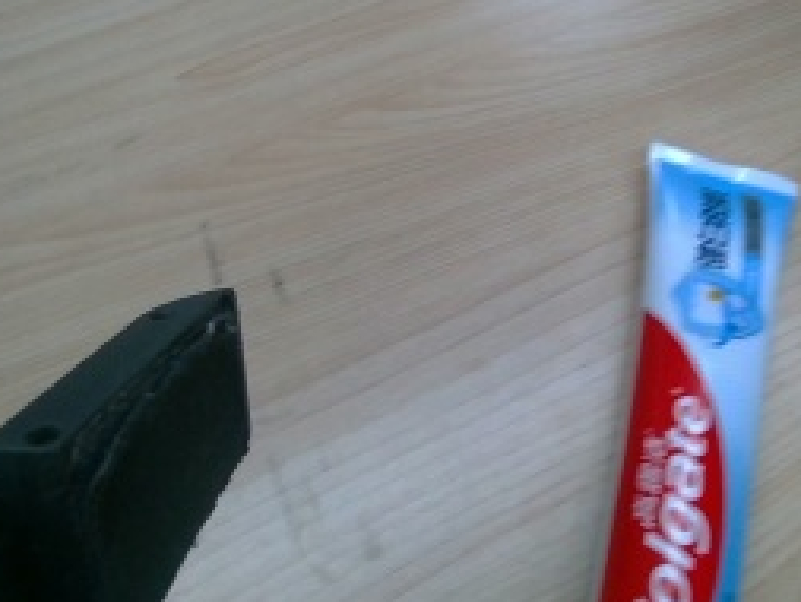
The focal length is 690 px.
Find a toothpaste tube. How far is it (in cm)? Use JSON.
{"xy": [720, 207], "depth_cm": 24.8}
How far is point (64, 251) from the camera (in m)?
0.266
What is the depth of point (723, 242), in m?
0.238
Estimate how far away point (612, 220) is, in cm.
26.7
